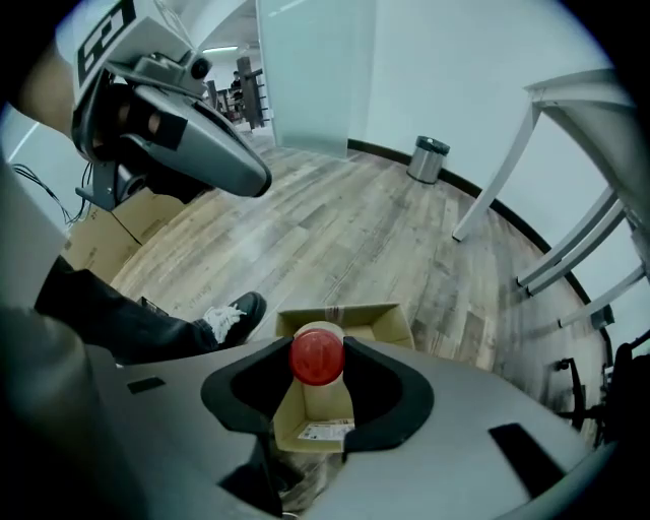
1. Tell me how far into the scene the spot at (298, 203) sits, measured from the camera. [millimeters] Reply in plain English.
The range from the camera to the spot at (298, 203) is 799 mm.
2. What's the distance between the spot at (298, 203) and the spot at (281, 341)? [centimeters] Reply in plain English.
Going straight from the spot at (298, 203) to the spot at (281, 341) covers 79.4 cm.
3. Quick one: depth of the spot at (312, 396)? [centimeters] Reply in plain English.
From where the picture was taken, the spot at (312, 396) is about 33.7 cm away.
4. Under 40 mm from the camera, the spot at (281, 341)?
no
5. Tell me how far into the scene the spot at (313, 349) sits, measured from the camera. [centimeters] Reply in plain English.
In this image, the depth of the spot at (313, 349) is roughly 9.0 cm.
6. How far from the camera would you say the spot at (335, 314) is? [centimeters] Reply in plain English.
The range from the camera to the spot at (335, 314) is 35.3 cm.
